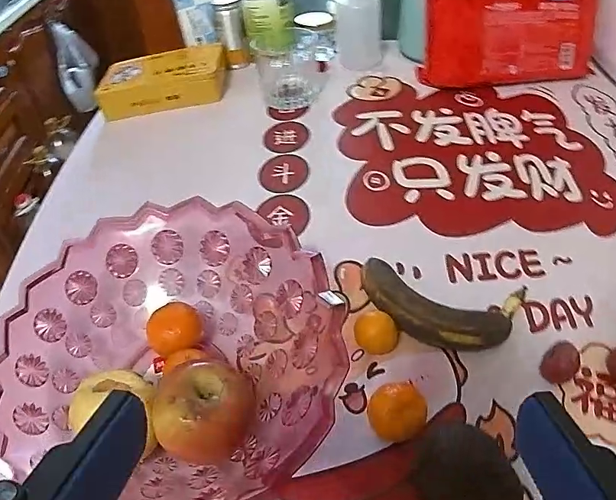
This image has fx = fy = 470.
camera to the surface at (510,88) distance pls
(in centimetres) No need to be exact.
59 centimetres.

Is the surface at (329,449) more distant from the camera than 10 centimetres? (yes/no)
Yes.

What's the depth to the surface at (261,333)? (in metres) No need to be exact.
0.35 metres.

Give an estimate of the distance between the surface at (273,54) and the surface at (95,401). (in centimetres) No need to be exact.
47 centimetres.

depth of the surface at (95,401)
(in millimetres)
270 millimetres.

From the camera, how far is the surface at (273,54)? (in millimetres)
568 millimetres.

